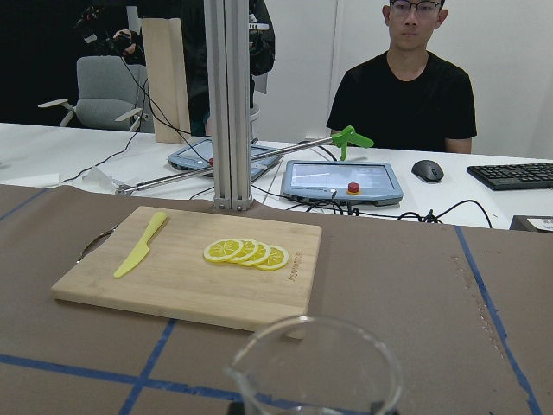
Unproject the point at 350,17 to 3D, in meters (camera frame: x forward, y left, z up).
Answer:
(2.321, -0.424, 1.094)

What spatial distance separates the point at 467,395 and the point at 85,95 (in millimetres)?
2644

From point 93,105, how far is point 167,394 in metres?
2.419

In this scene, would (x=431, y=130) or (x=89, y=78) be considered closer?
(x=431, y=130)

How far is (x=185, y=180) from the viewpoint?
1.094 meters

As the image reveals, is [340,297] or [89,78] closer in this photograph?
[340,297]

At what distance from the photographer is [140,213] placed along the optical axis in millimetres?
693

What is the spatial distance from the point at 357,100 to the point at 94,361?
4.062 feet

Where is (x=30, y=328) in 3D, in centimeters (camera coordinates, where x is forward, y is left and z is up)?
(47.6, 29.5, -14.7)

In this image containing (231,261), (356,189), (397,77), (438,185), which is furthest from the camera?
(397,77)

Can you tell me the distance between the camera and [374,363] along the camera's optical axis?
43.7 cm

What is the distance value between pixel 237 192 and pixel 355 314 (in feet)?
1.032

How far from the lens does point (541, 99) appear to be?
2.379 metres

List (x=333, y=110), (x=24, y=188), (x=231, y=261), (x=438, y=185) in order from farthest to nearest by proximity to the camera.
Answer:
(x=333, y=110) → (x=438, y=185) → (x=24, y=188) → (x=231, y=261)

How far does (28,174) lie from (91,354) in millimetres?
903

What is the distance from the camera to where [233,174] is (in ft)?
2.298

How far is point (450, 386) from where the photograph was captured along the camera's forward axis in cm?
41.5

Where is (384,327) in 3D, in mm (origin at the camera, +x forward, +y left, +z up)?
(488, -131, -148)

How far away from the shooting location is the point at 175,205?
0.749 m

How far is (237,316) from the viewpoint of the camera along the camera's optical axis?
477 millimetres

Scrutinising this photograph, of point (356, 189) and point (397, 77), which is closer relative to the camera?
point (356, 189)

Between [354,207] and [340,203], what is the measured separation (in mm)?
37

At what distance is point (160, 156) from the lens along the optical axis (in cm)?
128.8
